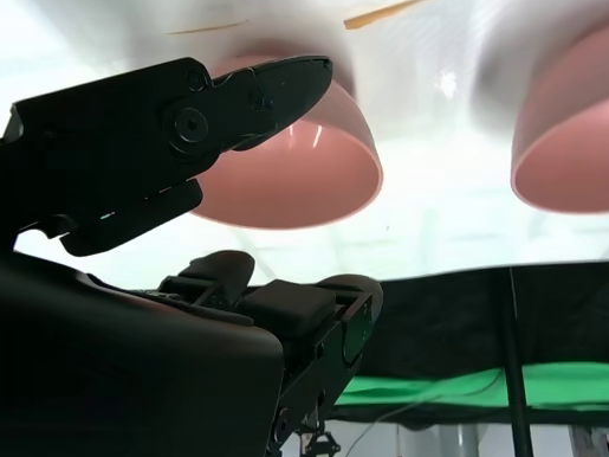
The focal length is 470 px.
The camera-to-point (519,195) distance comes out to 27 cm.
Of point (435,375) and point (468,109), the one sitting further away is point (435,375).
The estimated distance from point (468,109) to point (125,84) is 24 cm.
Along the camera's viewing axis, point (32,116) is 7 cm out.
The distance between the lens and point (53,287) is 6 cm.
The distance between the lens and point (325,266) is 54 cm.
